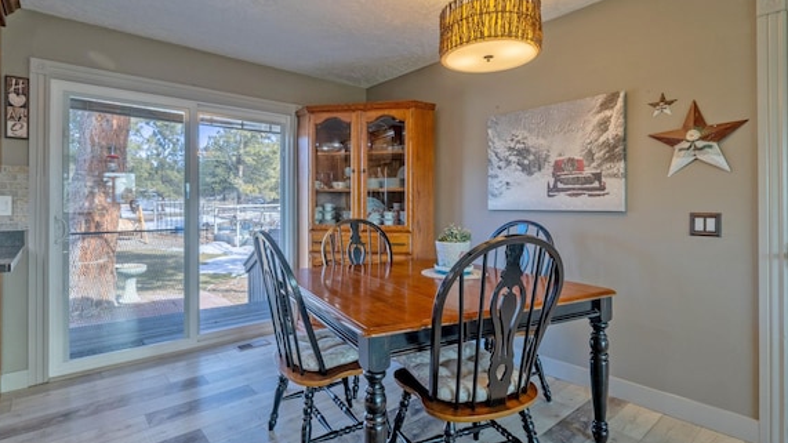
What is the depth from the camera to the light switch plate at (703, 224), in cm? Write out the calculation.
Edge pixels: (689, 225), (721, 225)
True size across the view: about 16.1 cm
Size in the image = 721 - 689 = 32 px
Focal length: about 400 px
Depth = focal length * true size / size in the image = 400 * 16.1 / 32 = 201.3 cm
